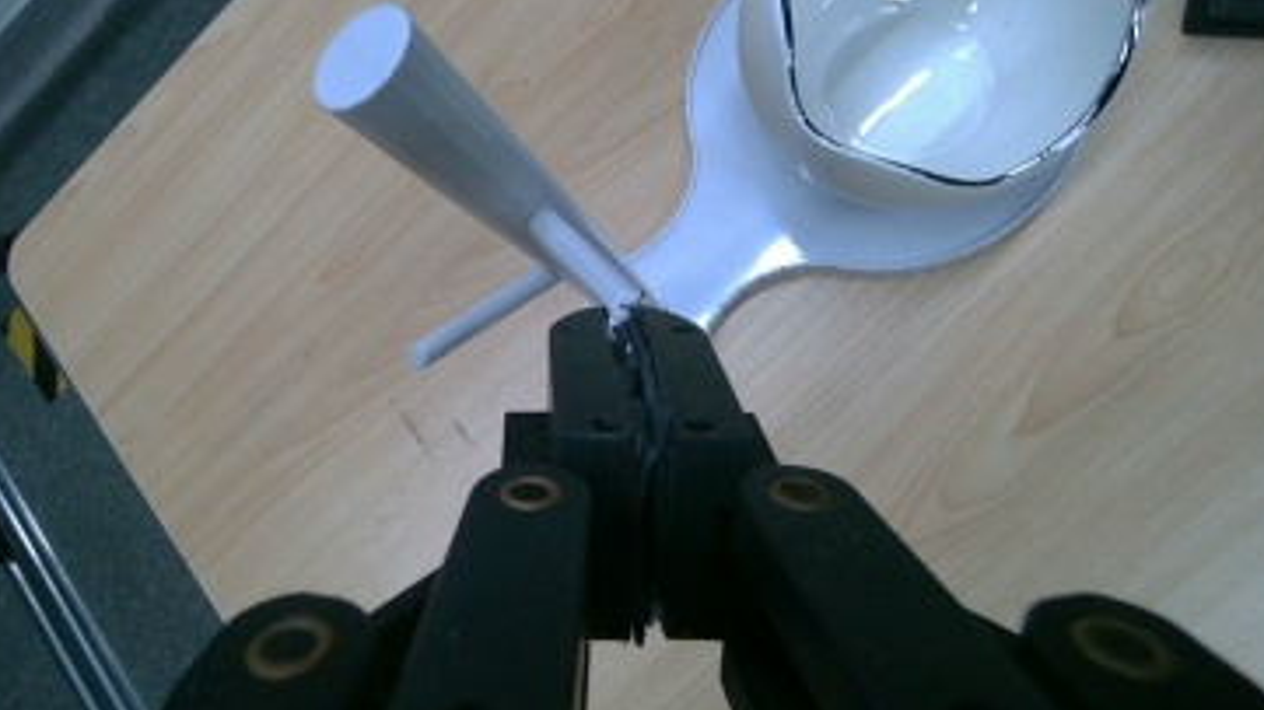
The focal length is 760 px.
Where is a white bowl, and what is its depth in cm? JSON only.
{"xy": [943, 22], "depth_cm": 32.8}
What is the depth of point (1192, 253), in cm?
30.5
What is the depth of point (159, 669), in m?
1.113
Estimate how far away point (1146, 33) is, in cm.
32.1
